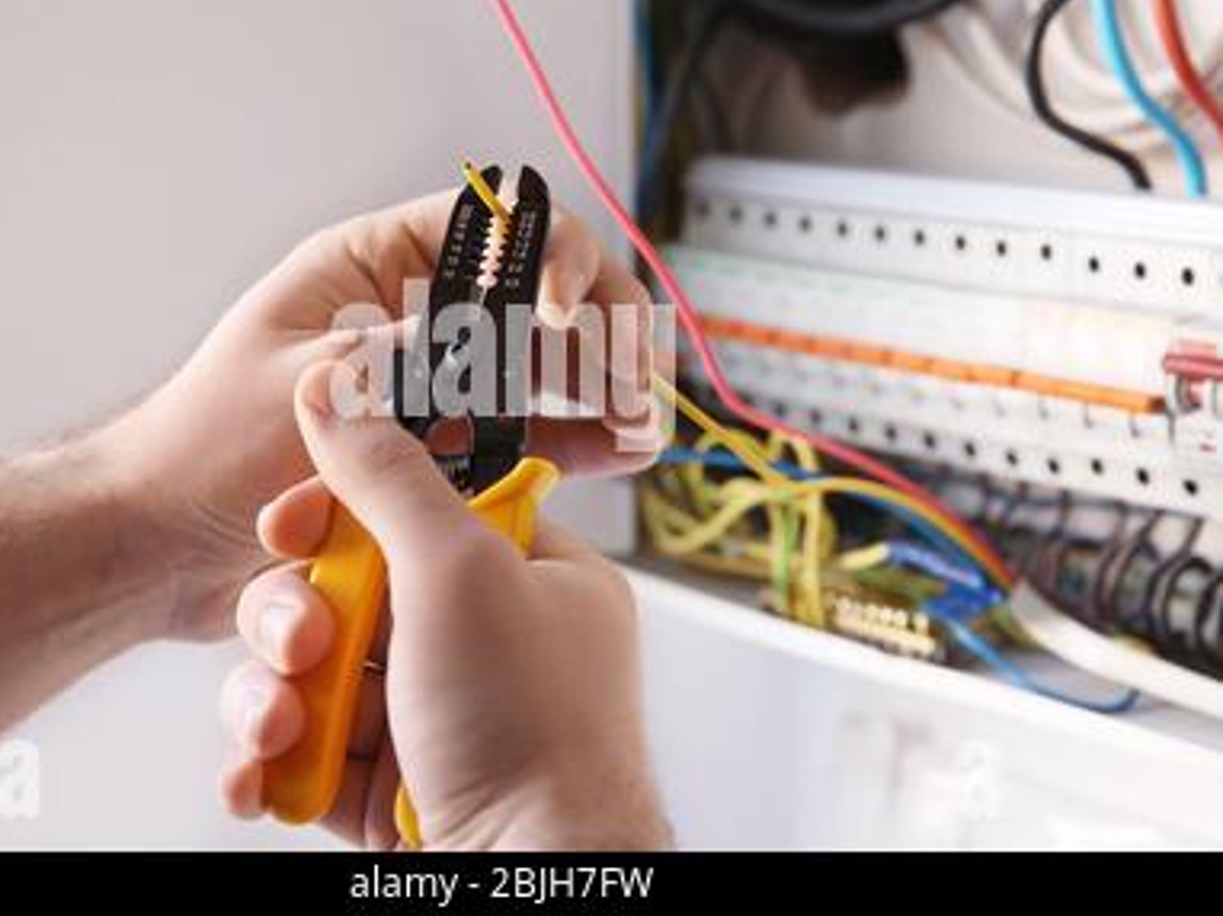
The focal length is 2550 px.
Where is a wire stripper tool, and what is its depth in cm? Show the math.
Pixel: (494, 462)
Edge pixels: (302, 821), (533, 174)
Span in pixels = sqrt((533 - 302)^2 + (821 - 174)^2) = 687 px
Physical span ≈ 17.0 cm
Depth = focal length * physical span / span in pixels = 2550 * 17.0 / 687 = 63.1 cm
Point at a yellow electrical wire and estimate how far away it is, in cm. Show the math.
Pixel: (782, 482)
Edge pixels: (462, 168), (1000, 578)
Span in pixels = sqrt((1000 - 462)^2 + (578 - 168)^2) = 676 px
Physical span ≈ 21.0 cm
Depth = focal length * physical span / span in pixels = 2550 * 21.0 / 676 = 79.2 cm
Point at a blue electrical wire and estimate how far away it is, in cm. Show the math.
Pixel: (949, 578)
Edge pixels: (667, 449), (1122, 712)
Span in pixels = sqrt((1122 - 667)^2 + (712 - 449)^2) = 526 px
Physical span ≈ 16.0 cm
Depth = focal length * physical span / span in pixels = 2550 * 16.0 / 526 = 77.6 cm
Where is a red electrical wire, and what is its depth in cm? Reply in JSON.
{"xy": [683, 299], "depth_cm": 75.7}
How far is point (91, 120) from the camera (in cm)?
72.4
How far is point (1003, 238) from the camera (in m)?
0.766
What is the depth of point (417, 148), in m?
0.777
